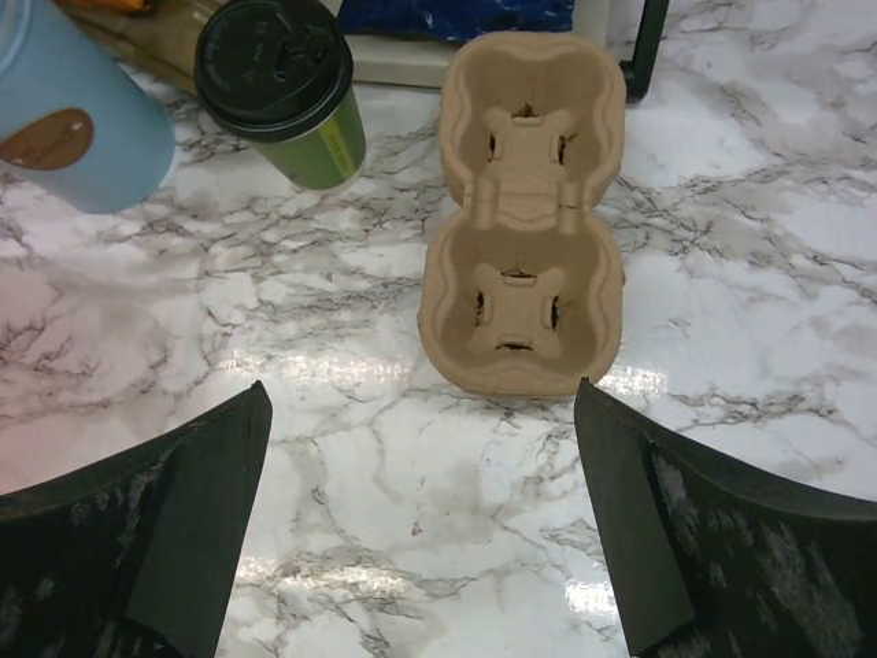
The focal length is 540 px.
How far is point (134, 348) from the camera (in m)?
0.391
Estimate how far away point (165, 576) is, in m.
0.094
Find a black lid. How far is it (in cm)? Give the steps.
Position in the image: (272, 58)
Endpoints: (195, 71), (351, 71)
Span in the image = 351 - 195 = 156 px
Actual span: about 8.6 cm
Depth = focal length * actual span / span in the image = 540 * 8.6 / 156 = 29.8 cm
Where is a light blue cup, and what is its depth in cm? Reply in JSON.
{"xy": [84, 133], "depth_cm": 33.8}
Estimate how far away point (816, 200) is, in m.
0.366
